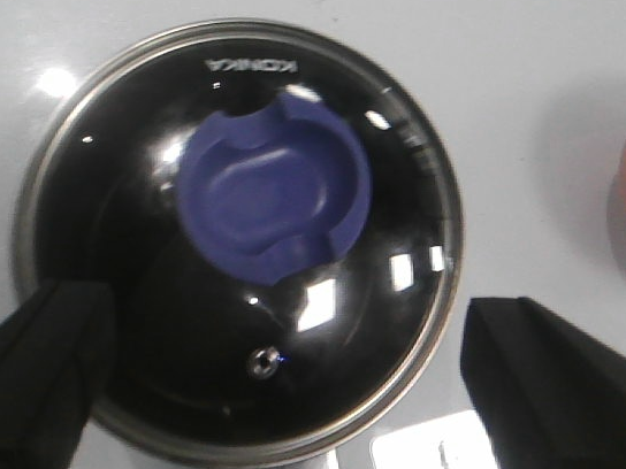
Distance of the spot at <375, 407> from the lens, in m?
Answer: approximately 0.213 meters
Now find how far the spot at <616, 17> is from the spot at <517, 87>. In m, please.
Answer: approximately 0.099 meters
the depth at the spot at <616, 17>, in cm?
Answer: approximately 38.7 centimeters
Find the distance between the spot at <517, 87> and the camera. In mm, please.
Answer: approximately 359 millimeters
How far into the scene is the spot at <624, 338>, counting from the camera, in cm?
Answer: approximately 33.8 centimeters
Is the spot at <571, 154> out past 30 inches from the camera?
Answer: no
